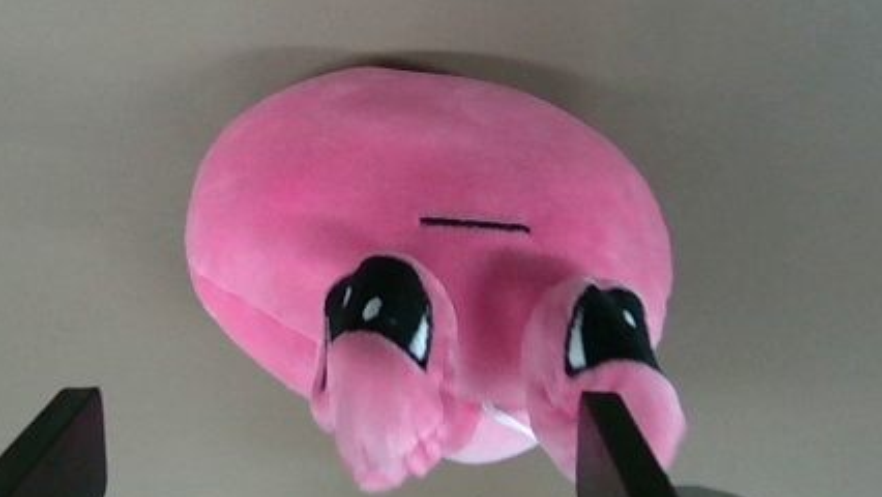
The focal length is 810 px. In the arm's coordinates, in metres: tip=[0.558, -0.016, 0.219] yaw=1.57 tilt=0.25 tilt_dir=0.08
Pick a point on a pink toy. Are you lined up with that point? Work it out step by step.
Pink toy: at (429, 249)
Going straight down, the gripper lands at: (346, 321)
Error right in the picture ~ 0.023 m
Error up in the picture ~ 0.001 m
Picture right, in the arm's axes = (cos(yaw), sin(yaw)) = (cos(1.57), sin(1.57)) = (0.001, 1.000)
Picture up, in the arm's axes = (-sin(yaw), cos(yaw)) = (-1.000, 0.001)
Move = error right * picture right + error up * picture up = 0.023 * (0.001, 1.000) + 0.001 * (-1.000, 0.001) = (-0.001, 0.023) m
Goal = tip + move = (0.558, -0.016) + (-0.001, 0.023) = (0.557, 0.007) m
Distance to move = sqrt((-0.001)**2 + 0.023**2) = 0.023 m
Lined up (within 0.02 m)? 0.023 >= 0.02, so no
